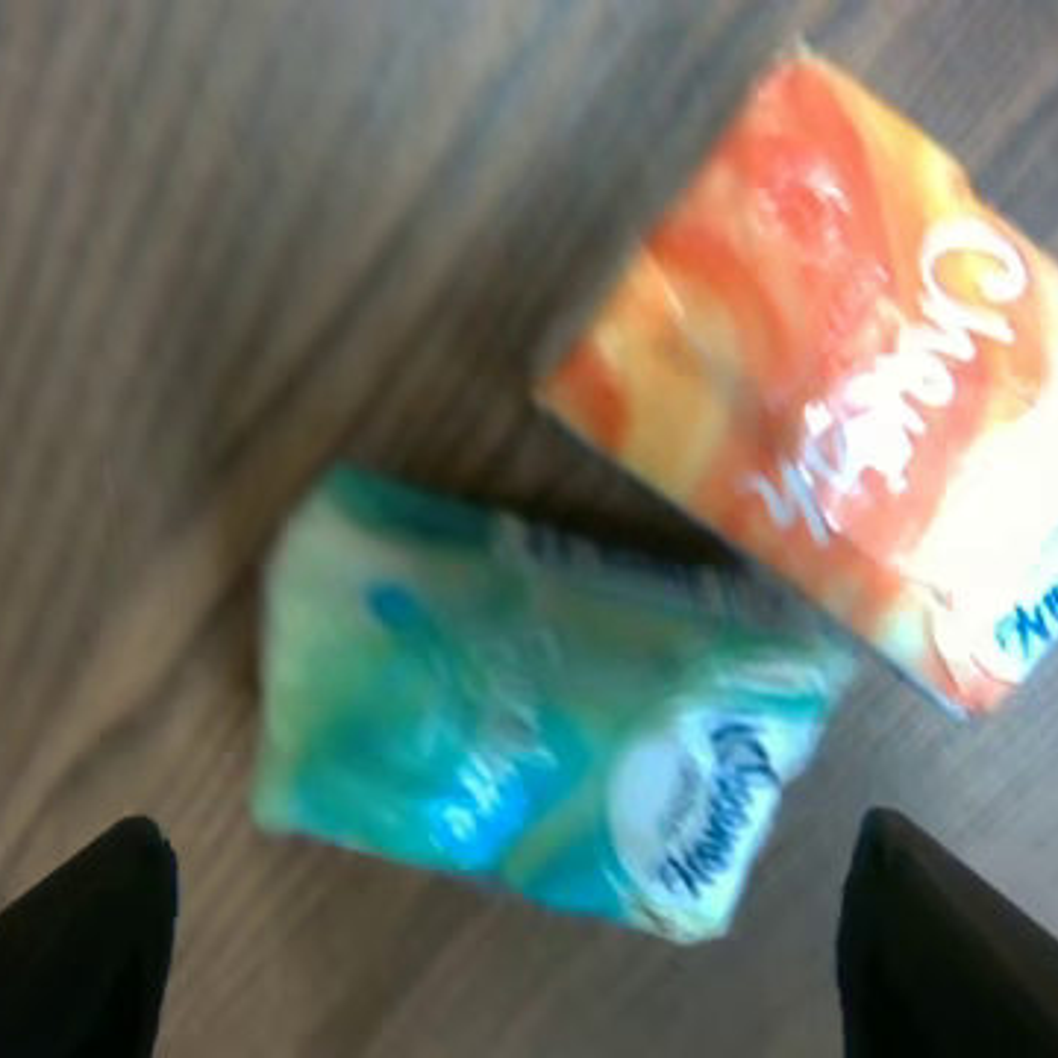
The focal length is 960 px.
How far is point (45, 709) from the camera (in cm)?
16.9
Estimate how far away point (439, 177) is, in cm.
13.6
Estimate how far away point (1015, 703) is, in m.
0.153
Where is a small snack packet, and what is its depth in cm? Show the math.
Location: (850, 371)
Opposite edges: (771, 566), (1016, 231)
Apparent size = √((1016 - 771)² + (566 - 231)²) = 415 px
Actual size ≈ 4.9 cm
Depth = focal length × actual size / apparent size = 960 × 4.9 / 415 = 11.3 cm
